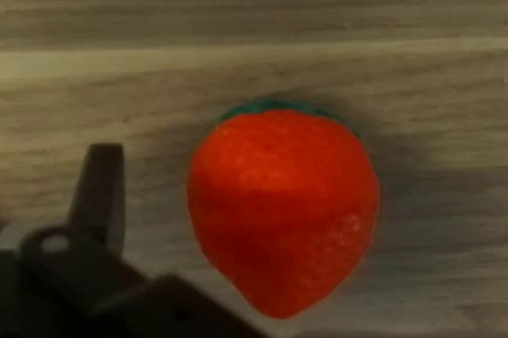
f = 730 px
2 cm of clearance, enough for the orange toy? no
